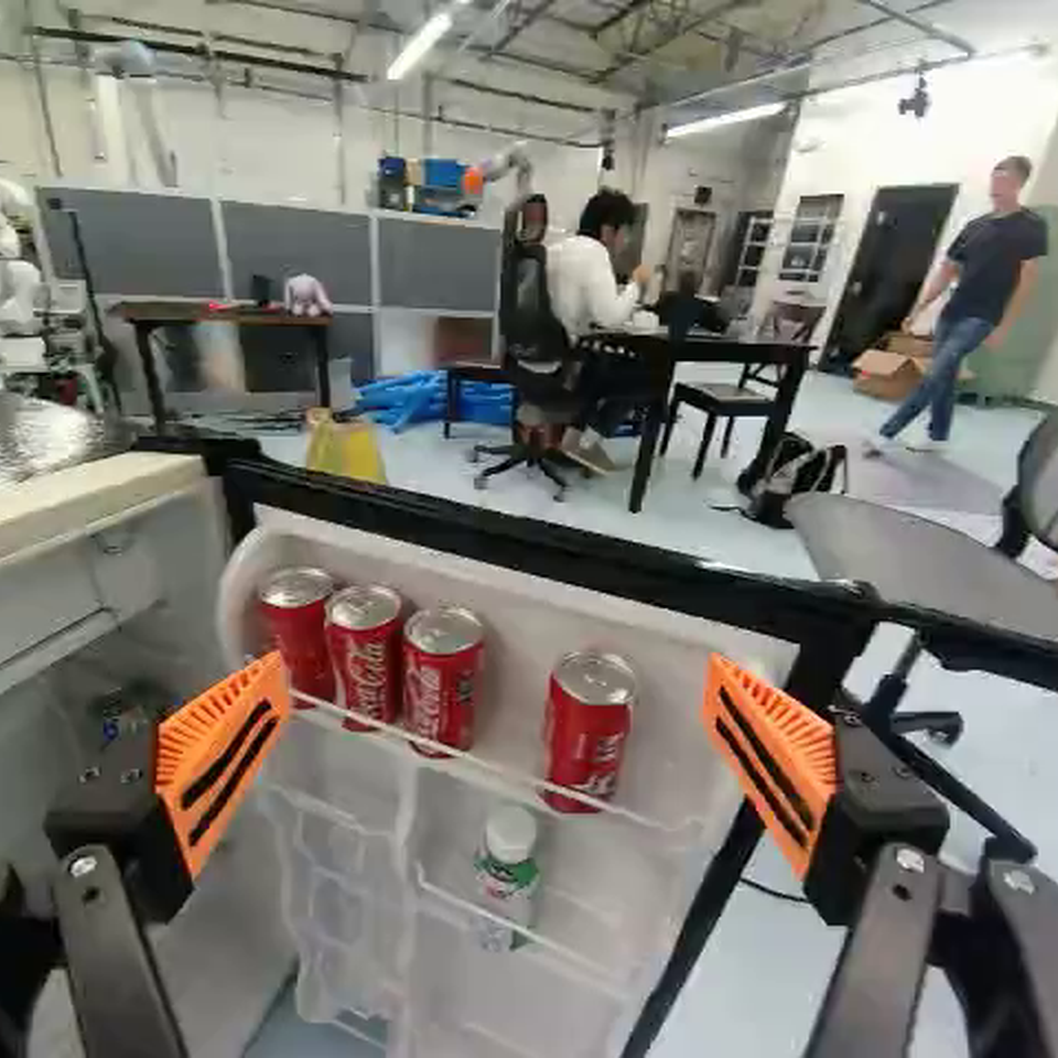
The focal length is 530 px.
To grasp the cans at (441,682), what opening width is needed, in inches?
Best guess: 2.0 inches.

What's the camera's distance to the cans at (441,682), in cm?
Estimated at 35.1 centimetres.

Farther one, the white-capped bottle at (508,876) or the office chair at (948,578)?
The office chair, it's more distant.

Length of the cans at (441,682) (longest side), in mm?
Probably 96 millimetres.

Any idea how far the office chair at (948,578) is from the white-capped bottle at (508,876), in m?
Around 0.927 metres, point to point.

